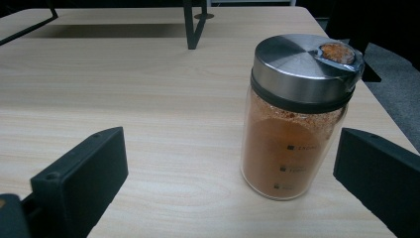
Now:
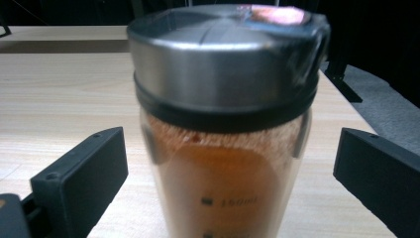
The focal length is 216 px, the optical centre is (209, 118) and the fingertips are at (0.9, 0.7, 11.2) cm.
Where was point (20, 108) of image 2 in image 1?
[100, 90]
